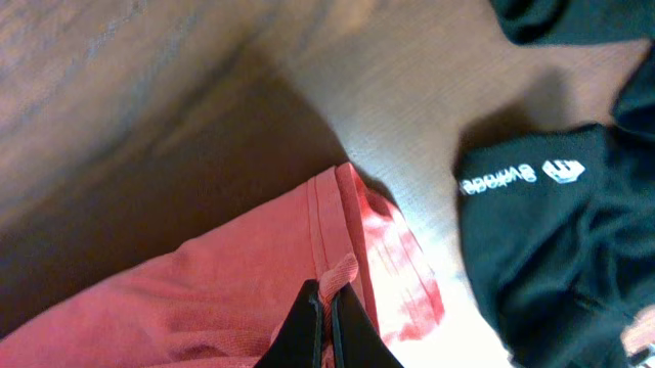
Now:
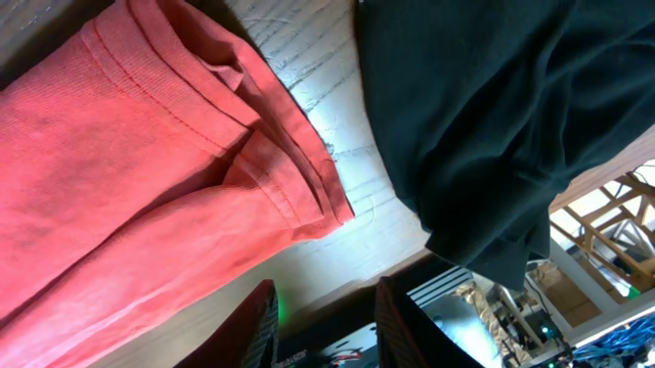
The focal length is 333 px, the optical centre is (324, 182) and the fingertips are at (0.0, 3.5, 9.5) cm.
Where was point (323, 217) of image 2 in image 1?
[428, 322]
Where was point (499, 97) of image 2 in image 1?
[556, 247]
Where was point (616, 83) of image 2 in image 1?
[649, 239]
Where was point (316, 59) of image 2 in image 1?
[433, 221]
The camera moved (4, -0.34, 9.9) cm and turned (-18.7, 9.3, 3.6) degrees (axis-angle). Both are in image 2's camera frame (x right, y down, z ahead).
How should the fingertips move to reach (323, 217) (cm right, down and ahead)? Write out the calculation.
Same point in image 1: (428, 322)
Lens distortion: small
Without the rotation = (428, 322) rotated by (18.7, -9.3, -3.6) degrees = (370, 199)
Parallax in x = 370 - 323 = 47 px
Pixels from centre = 370 - 324 = 46 px
Depth = (focal length * move right - pixels from centre * move ahead) / parallax = (333 * 4 - 46 * 9.9) / 47 = (1332 - 455.4) / 47 = 876.6 / 47 = 18.7 cm
Right of the camera = (x - centre x) * depth / focal length = (323 - 324) * 18.7 / 333 = -0.1 cm
Down from the camera = (y - centre y) * depth / focal length = (217 - 182) * 18.7 / 333 = 2.0 cm
Offset = (right, down, depth) - fingertips = (-0.1, 2.0, 18.7) - (0.0, 3.5, 9.5) = (-0.1, -1.5, 9.2) cm
Would closing now pinch that exact spot? no
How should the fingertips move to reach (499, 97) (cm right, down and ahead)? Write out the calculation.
Same point in image 1: (556, 247)
Lens distortion: small, but the shift is too small to rely on once the turn is undone
Depth ~ 15.6 cm
Right of the camera = (x - centre x) * depth / focal length = (499 - 324) * 15.6 / 333 = 8.2 cm
Down from the camera = (y - centre y) * depth / focal length = (97 - 182) * 15.6 / 333 = -4.0 cm
Offset = (right, down, depth) - fingertips = (8.2, -4.0, 15.6) - (0.0, 3.5, 9.5) = (8.2, -7.5, 6.1) cm
Would closing now pinch that exact spot? no
